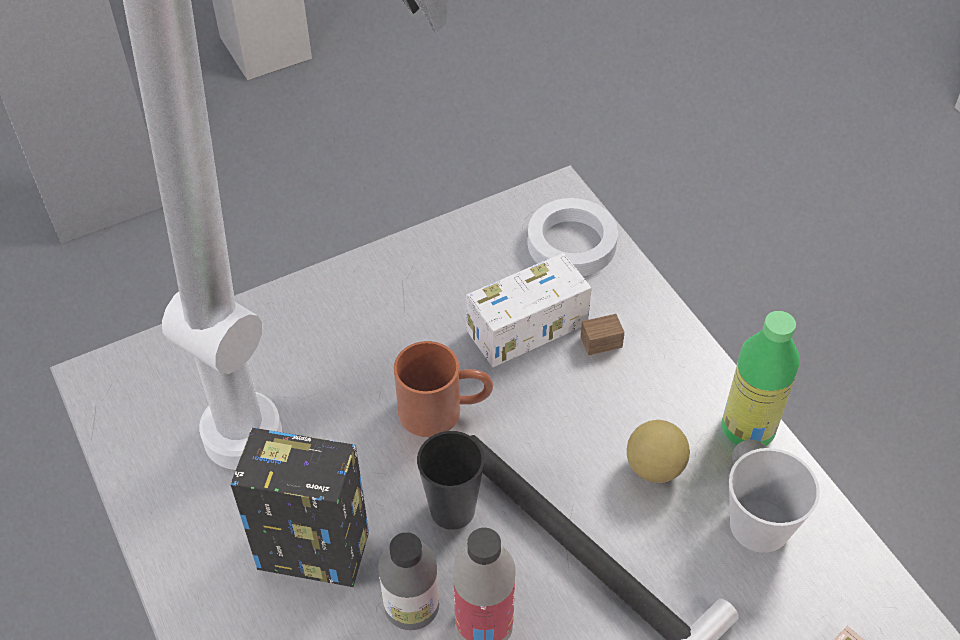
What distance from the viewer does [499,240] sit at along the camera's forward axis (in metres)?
1.525

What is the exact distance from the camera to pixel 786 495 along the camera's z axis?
126.3 cm

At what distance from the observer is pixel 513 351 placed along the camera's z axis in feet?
4.590

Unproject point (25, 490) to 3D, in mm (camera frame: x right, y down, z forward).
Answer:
(-830, 311, 2222)

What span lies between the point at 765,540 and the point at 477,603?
31.3 centimetres

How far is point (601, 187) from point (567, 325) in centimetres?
132.8

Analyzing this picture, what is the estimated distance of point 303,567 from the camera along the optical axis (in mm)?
1216

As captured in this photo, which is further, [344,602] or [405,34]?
[405,34]

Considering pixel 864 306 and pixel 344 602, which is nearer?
pixel 344 602

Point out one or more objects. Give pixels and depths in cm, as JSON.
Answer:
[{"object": "block", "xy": [602, 334], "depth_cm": 139.5}, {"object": "box", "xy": [302, 506], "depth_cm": 111.6}]

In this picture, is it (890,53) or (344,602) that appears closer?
(344,602)

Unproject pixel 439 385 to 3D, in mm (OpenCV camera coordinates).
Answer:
(-46, 74, 1377)

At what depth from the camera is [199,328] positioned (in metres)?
1.153

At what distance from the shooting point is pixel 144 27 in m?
0.908

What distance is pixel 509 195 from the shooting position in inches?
61.97

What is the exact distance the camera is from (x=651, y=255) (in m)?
2.575

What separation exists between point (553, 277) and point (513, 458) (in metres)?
0.217

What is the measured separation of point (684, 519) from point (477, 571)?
29.1 centimetres
